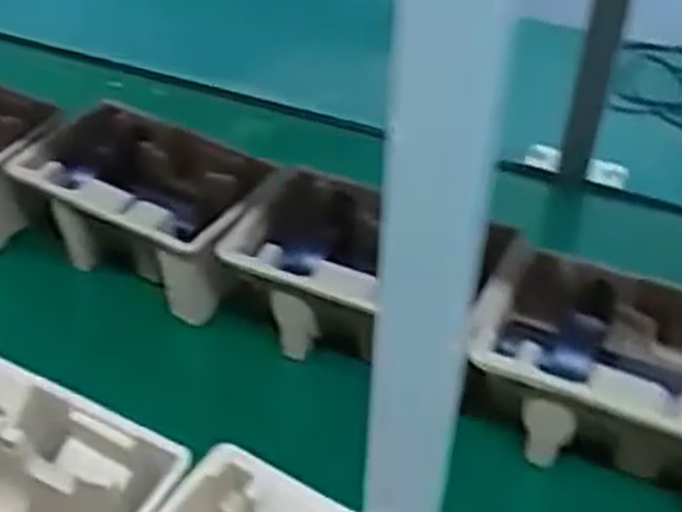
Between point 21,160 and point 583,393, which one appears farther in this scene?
point 21,160

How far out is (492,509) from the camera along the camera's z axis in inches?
27.47

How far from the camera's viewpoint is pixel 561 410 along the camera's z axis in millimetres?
687

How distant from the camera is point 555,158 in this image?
1.023 meters

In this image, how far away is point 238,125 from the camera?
1.146 m

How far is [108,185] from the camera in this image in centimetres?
80.9

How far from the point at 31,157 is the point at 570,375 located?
515mm

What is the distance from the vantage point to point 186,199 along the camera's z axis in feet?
2.793

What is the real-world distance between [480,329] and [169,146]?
362 millimetres

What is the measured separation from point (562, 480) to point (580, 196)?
1.220 feet

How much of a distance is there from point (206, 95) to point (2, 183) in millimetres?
356

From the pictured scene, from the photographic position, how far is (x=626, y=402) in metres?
0.641

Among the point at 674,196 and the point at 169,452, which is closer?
the point at 169,452

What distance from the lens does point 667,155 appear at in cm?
104.6

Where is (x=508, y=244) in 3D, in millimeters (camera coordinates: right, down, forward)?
(134, -10, 751)

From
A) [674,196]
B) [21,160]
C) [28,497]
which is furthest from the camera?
[674,196]

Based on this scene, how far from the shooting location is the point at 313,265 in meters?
0.747

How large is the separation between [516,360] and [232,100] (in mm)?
586

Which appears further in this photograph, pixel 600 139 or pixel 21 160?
pixel 600 139

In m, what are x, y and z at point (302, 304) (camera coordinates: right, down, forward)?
(-0.032, 0.040, 0.764)

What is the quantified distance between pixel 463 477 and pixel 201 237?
283 mm

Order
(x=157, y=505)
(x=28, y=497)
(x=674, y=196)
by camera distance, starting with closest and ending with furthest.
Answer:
(x=157, y=505) → (x=28, y=497) → (x=674, y=196)

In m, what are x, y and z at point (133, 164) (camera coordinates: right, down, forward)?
(-0.200, -0.088, 0.873)
